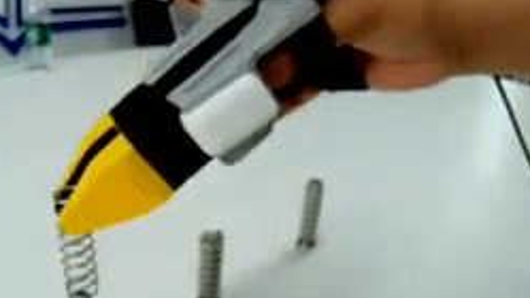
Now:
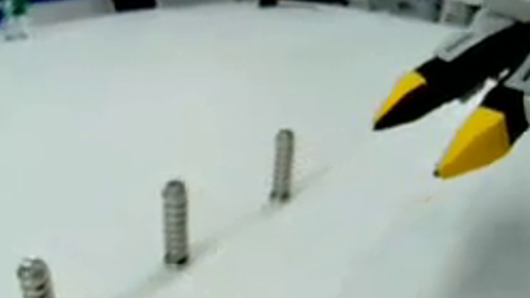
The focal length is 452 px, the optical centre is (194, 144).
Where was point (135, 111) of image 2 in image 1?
hidden
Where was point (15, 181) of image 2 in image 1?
[45, 216]
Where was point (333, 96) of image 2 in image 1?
[354, 143]
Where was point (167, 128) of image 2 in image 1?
hidden
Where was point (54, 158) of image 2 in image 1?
hidden
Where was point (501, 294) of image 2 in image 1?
out of view
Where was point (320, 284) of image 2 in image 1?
out of view
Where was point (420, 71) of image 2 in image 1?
moved
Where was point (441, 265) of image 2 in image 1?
out of view
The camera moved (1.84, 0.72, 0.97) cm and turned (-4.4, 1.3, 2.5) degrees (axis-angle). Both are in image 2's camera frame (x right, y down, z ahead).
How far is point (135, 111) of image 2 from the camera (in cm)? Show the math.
Same point in image 1: hidden, so can't triangulate
Estimated depth ≈ 54.2 cm
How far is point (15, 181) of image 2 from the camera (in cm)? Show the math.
Same point in image 1: (45, 216)
Lens distortion: too large to triangulate
Estimated depth ≈ 38.1 cm
